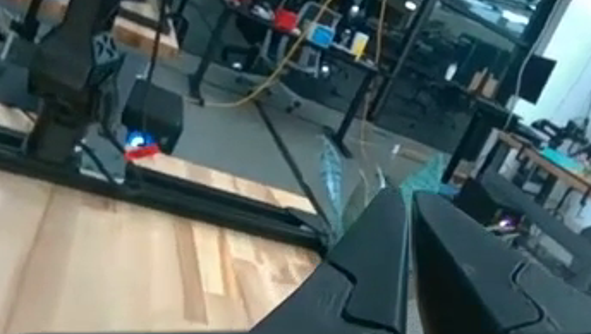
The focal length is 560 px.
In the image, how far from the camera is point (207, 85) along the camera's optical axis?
4.414 meters

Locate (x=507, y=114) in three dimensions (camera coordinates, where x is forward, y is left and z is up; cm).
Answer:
(371.3, -146.6, 35.9)

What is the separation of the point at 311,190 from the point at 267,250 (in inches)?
103.39

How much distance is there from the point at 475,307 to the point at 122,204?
673 mm

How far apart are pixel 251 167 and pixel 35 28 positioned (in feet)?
6.015

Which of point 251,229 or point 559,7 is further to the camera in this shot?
point 559,7

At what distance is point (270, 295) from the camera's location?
653mm

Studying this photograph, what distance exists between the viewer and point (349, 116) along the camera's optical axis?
4.746 metres

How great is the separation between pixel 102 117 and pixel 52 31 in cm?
11.2

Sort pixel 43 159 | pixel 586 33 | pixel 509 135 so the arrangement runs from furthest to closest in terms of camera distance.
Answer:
pixel 586 33 → pixel 509 135 → pixel 43 159

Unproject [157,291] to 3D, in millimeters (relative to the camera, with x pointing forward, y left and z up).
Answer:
(575, 131, -118)

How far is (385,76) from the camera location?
16.077 ft

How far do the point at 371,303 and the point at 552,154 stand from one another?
380.8 cm

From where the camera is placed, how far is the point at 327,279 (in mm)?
72

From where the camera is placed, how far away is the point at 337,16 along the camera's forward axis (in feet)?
14.568

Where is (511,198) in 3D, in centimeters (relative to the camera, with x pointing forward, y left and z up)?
(340.6, -135.2, -20.2)

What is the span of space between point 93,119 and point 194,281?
0.222 m

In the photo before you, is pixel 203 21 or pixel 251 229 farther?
pixel 203 21

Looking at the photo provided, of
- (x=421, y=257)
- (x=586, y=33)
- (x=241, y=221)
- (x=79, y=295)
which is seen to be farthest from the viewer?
(x=586, y=33)

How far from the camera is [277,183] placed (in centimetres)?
320.8

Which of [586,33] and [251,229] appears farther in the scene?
[586,33]

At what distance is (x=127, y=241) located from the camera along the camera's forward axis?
632mm

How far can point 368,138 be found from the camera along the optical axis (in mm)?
4890
